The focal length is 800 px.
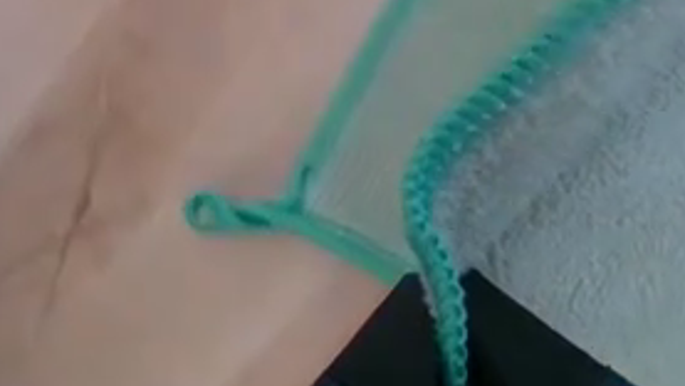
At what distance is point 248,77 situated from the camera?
19.2cm

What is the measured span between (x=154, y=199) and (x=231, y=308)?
3.4cm

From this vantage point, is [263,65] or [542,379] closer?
[542,379]

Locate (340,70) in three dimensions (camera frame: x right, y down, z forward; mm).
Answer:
(0, -28, 185)

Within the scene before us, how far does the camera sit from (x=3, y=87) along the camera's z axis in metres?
0.215

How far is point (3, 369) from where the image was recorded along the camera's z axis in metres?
0.221

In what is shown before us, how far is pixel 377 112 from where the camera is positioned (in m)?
0.183

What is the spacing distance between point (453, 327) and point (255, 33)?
0.394 ft

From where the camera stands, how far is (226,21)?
19.3 centimetres

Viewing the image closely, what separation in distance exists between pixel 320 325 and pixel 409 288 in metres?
0.093

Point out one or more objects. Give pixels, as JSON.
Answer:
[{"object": "green stitched hem", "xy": [426, 265]}]

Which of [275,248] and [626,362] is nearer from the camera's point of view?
[626,362]

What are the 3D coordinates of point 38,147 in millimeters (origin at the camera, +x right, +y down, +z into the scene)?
(-80, -12, 213)

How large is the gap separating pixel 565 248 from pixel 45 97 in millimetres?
137

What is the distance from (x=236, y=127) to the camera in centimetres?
19.4

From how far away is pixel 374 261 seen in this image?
0.605ft

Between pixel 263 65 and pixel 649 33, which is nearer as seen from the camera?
pixel 649 33

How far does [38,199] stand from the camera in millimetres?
214
